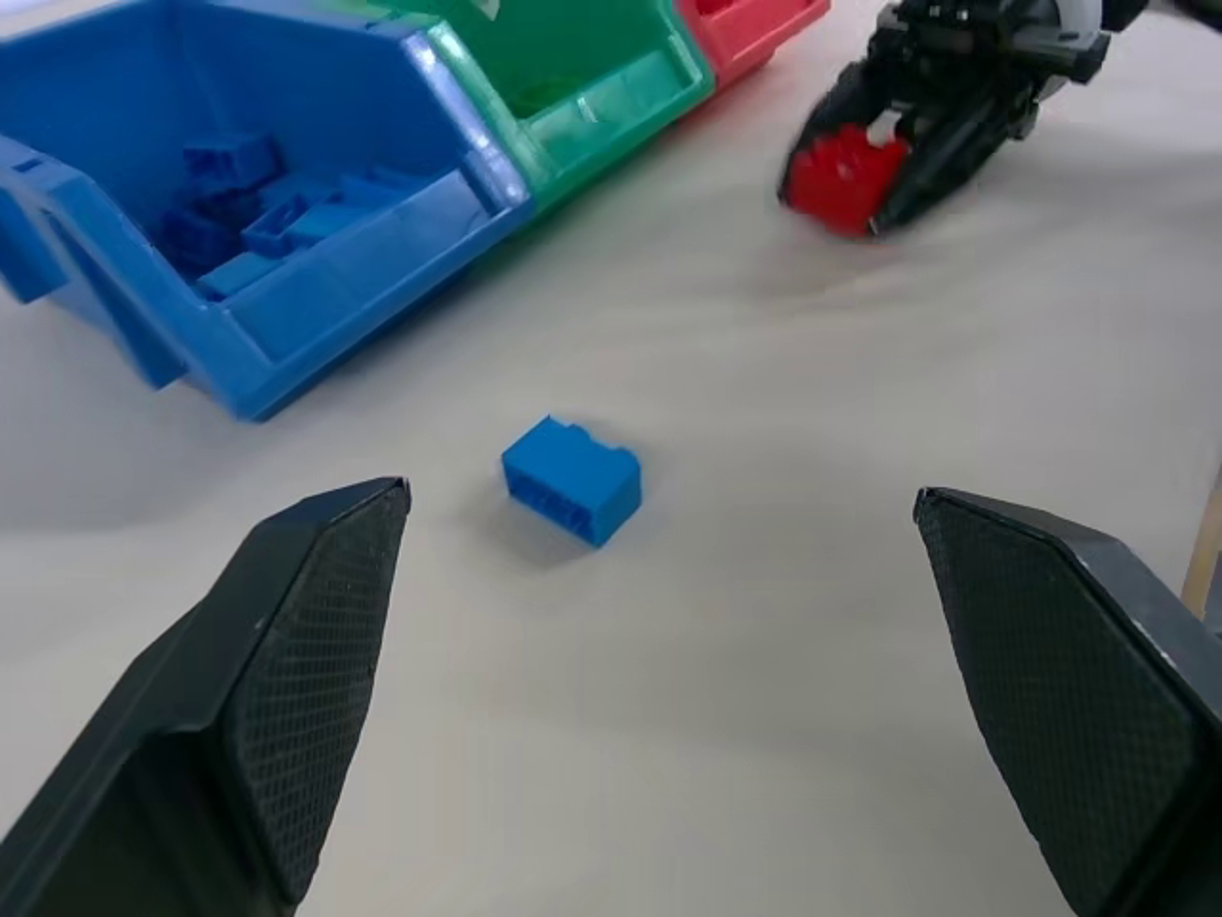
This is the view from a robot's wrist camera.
Question: How big is the blue block along its longest side? I need it in cm. Tell me briefly.
Answer: At its longest, the blue block measures roughly 3.6 cm.

Question: What width must the gripper clear to close on the blue block? I need it in cm. Tell me briefly.
Answer: From the image, the width of the blue block is estimated at 2.4 cm.

